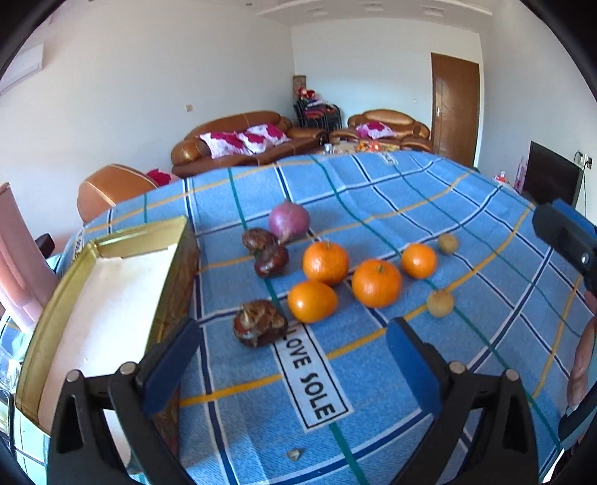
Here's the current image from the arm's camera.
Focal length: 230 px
Work out whether the open gold tin at (112, 299) or the blue checked cloth at (373, 373) is the more distant one.
the open gold tin
between the purple onion-like fruit at (289, 221) and pixel (207, 127) which is further from camera
pixel (207, 127)
What's the as-the-crow-flies distance from the open gold tin at (112, 299) to the purple onion-like fruit at (289, 221)?
250 millimeters
If you measured straight from pixel (322, 164) to the blue checked cloth at (373, 373) with a ruler, what would you get?
340 millimeters
Would you say pixel (119, 265) lies more than 200 millimeters from where the camera is? Write 1 for yes and 0 for no.
1
